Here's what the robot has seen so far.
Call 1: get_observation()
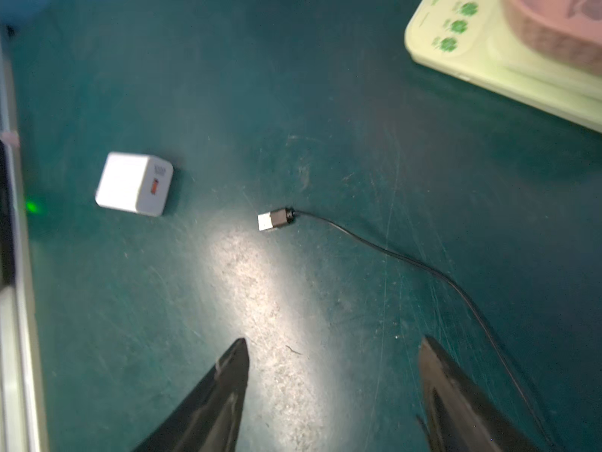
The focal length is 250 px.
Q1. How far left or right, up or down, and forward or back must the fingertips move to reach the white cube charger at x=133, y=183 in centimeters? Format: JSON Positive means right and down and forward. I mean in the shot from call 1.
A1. {"right_cm": -18, "down_cm": -1, "forward_cm": 15}

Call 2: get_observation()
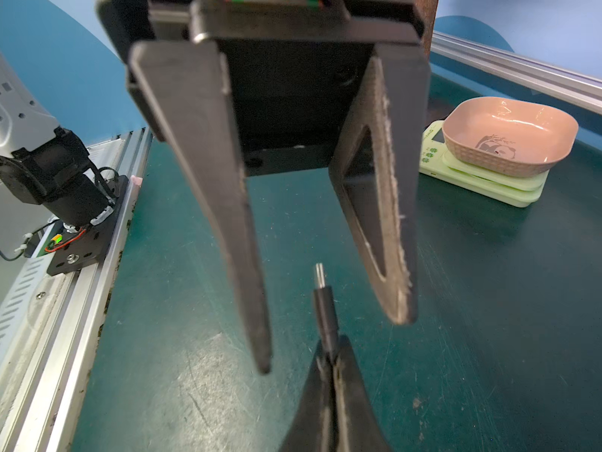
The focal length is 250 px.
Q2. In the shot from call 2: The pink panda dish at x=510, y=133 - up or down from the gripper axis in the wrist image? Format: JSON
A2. {"result": "up"}

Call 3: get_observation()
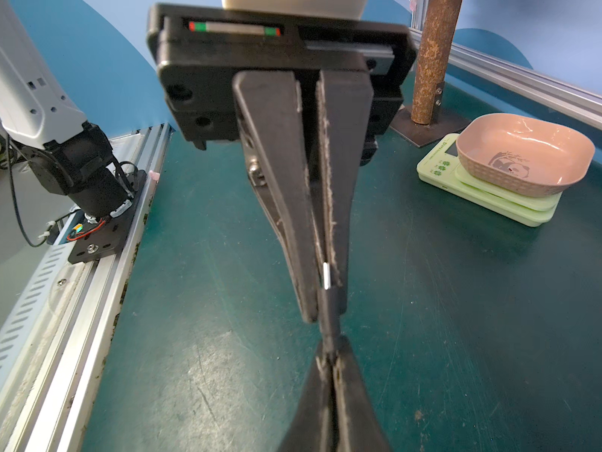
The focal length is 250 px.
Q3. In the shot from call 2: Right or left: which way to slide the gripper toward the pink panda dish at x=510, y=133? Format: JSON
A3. {"result": "right"}

